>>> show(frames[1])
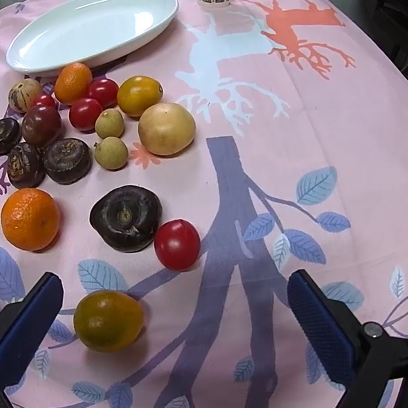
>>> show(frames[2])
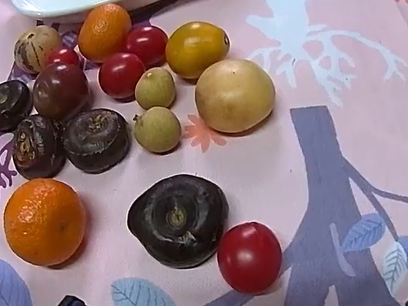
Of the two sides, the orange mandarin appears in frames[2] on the left.
